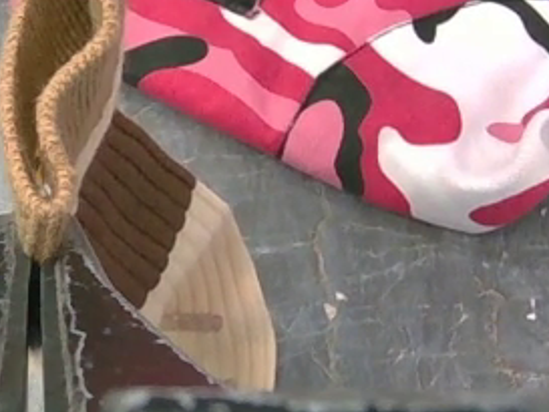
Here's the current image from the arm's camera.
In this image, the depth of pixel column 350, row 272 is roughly 0.39 m.
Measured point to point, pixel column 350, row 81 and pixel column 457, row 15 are 0.06 m apart.
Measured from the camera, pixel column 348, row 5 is 0.39 m away.
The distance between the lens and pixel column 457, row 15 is 0.41 m.
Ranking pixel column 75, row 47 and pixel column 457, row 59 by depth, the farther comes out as pixel column 457, row 59.
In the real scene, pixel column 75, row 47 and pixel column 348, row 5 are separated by 0.27 m, point to point.
